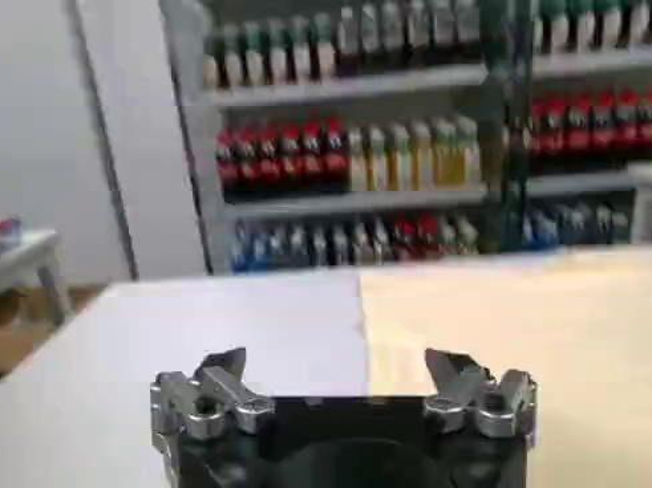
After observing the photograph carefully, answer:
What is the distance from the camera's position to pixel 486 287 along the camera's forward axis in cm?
53.8

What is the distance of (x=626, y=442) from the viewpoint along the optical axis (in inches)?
12.34

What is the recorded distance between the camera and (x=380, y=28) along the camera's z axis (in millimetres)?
1289

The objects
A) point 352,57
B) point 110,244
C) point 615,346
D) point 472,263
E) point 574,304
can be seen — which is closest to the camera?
point 615,346

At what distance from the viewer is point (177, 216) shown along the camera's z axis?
7.014ft

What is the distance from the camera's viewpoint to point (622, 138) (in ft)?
4.131

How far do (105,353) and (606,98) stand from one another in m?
1.446

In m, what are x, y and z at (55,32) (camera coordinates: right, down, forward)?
(-1.164, -0.909, 1.836)

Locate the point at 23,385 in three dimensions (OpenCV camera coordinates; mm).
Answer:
(-304, 142, 423)

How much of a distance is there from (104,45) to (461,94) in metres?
1.518

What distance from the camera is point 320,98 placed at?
1.411m

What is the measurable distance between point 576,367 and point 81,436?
0.428 meters

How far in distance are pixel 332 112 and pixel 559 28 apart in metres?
0.691

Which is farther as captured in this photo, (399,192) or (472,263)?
(399,192)

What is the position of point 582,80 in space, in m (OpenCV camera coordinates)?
(0.774, -0.497, 1.353)

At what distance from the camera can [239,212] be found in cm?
137.6

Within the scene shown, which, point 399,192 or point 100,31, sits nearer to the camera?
point 399,192

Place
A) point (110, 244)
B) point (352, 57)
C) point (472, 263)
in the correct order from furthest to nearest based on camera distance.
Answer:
1. point (110, 244)
2. point (352, 57)
3. point (472, 263)

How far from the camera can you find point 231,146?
1.316 meters

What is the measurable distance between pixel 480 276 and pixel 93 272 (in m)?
2.170

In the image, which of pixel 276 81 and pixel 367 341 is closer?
pixel 367 341

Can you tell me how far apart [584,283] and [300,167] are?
3.096 feet

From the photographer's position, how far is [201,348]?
463 mm
